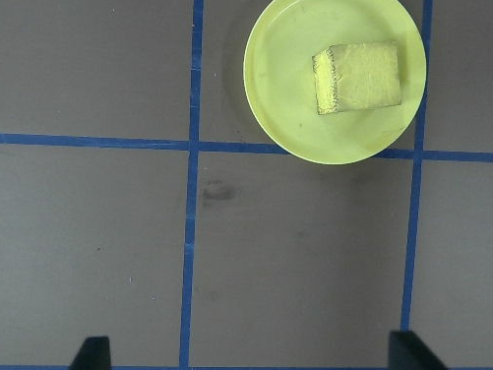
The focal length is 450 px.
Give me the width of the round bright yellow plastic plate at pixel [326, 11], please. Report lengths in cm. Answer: approx. 18.3 cm
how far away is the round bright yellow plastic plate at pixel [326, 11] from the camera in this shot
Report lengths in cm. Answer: approx. 46.0 cm
